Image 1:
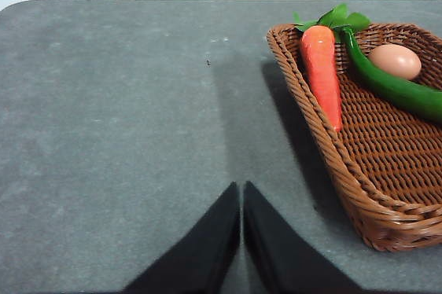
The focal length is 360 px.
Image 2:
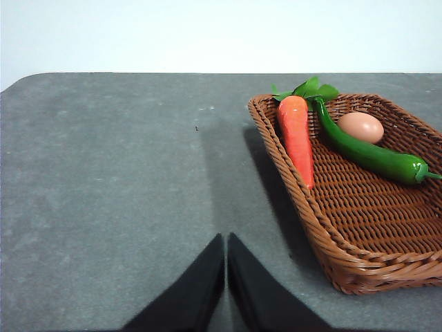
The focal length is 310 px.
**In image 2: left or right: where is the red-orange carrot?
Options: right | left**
right

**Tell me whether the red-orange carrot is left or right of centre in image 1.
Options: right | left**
right

